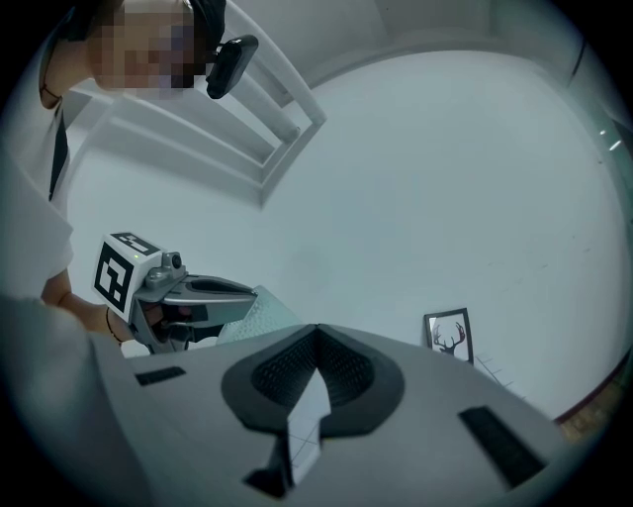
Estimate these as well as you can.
Operator: Depth reading at the spot at x=195, y=253, in m? Answer in a sentence.
Robot: The estimated depth of the spot at x=195, y=253 from the camera is 0.518 metres.
Operator: Distance from camera: which is greater, the spot at x=381, y=152 or the spot at x=237, y=256? Answer in a sentence.
Robot: Depth comparison of the spot at x=381, y=152 and the spot at x=237, y=256: the farther is the spot at x=237, y=256.
Operator: So how far away from us is the spot at x=413, y=227 in this picture, in m? Tell me briefly.
Robot: The scene depth at the spot at x=413, y=227 is 0.456 metres.
